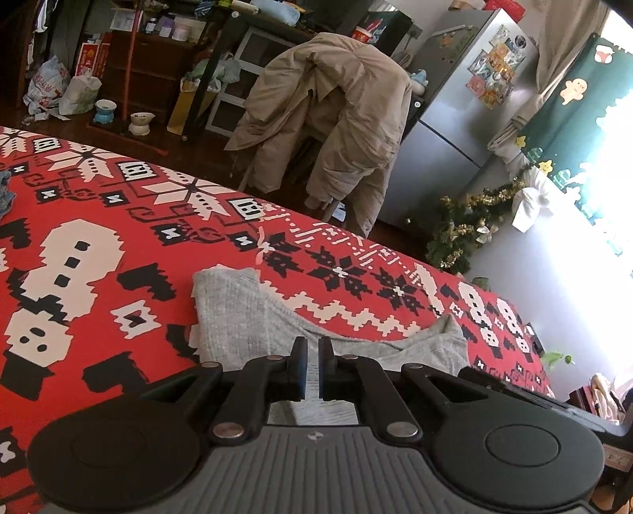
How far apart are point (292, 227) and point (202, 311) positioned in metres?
0.17

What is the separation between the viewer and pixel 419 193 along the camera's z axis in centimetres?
152.8

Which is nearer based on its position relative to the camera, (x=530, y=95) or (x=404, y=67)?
(x=530, y=95)

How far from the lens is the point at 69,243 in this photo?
0.532 ft

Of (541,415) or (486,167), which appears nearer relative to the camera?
(541,415)

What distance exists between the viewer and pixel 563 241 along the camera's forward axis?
94.2 centimetres

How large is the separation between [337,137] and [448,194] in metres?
0.99

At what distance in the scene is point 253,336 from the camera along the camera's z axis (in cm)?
17.8

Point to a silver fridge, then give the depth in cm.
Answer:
(467,102), 113.7 cm

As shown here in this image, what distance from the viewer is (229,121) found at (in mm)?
1479

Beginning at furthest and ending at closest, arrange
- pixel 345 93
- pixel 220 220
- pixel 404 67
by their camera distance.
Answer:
pixel 404 67, pixel 345 93, pixel 220 220

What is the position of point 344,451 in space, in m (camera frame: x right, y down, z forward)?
(0.006, 0.036, 0.053)

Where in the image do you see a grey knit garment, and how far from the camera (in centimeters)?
(245,316), 18.5 centimeters

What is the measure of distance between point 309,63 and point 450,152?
3.179ft

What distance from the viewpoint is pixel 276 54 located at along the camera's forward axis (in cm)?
124.1

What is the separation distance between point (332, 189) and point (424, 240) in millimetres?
732

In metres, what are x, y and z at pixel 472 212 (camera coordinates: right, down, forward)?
(0.780, -0.317, 1.304)

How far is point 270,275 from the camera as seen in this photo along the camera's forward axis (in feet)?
0.83

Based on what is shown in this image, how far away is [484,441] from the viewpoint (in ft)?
0.17
